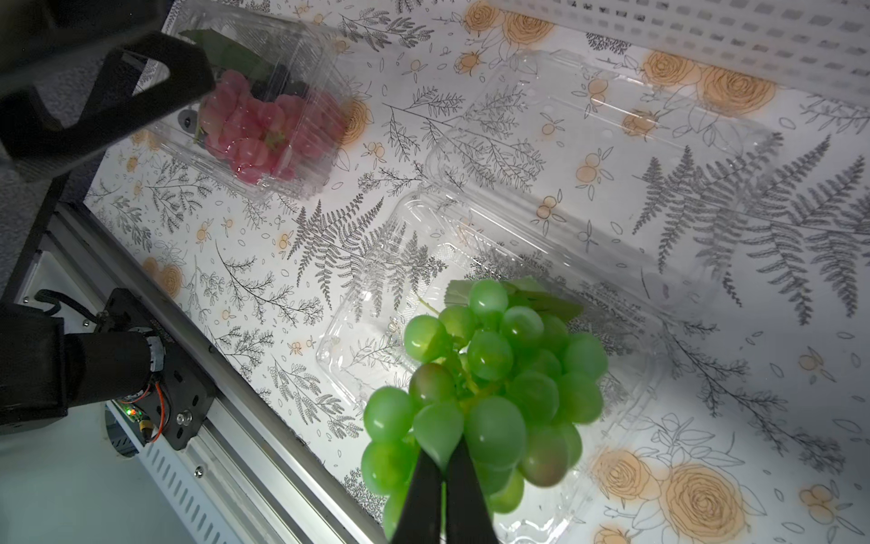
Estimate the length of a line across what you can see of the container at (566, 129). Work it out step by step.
True size ≈ 21.1 cm
Edges: (402, 200), (667, 355)
Size in pixels = √((667 - 402)² + (355 - 200)²) = 307 px
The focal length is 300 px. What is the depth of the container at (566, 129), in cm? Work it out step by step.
Distance = focal length · true size / size in pixels = 300 · 21.1 / 307 = 20.6 cm
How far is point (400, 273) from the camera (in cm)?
25.0
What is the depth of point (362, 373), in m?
0.251
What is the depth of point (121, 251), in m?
0.377
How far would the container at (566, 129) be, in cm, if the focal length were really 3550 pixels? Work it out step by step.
Distance = focal length · true size / size in pixels = 3550 · 21.1 / 307 = 244.0 cm
